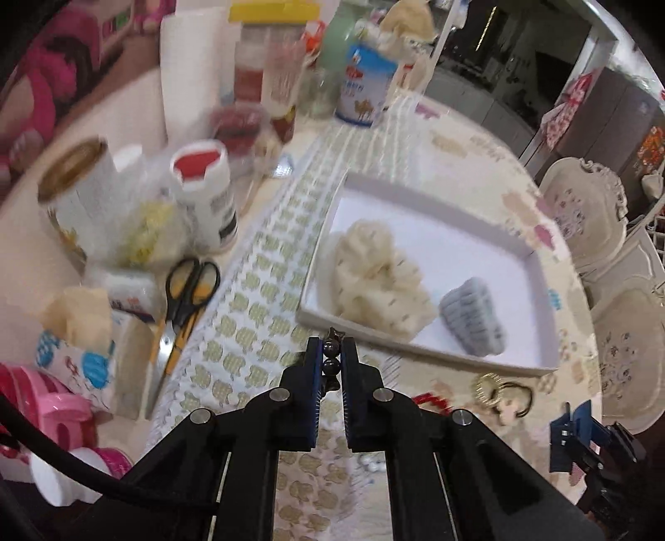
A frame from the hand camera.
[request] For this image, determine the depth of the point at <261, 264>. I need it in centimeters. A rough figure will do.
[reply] 26 cm
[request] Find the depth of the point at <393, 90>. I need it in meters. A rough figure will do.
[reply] 0.49 m
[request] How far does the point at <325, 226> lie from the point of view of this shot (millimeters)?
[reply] 259 mm
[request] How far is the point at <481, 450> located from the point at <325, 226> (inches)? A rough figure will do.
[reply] 9 in
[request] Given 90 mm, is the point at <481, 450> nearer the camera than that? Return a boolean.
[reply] True
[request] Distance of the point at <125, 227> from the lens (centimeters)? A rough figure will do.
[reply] 17 cm
